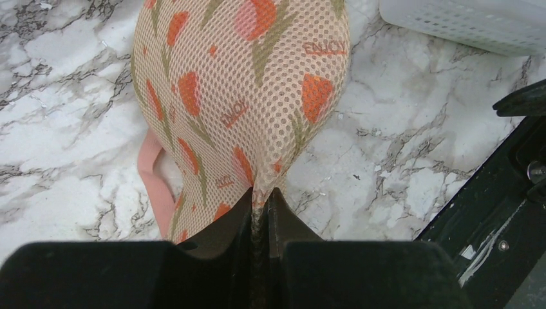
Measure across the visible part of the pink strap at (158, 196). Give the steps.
Real span: about 8.8 cm
Edge pixels: (145, 137), (166, 233)
Span in the image = sqrt((166 - 145)^2 + (233 - 137)^2) = 98 px
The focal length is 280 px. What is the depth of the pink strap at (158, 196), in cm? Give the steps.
Depth = focal length * real span / span in the image = 280 * 8.8 / 98 = 25.1 cm
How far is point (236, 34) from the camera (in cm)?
13.4
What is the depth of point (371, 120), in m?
0.297
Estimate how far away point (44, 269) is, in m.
0.031
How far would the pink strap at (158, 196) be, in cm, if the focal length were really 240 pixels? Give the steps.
Depth = focal length * real span / span in the image = 240 * 8.8 / 98 = 21.6 cm
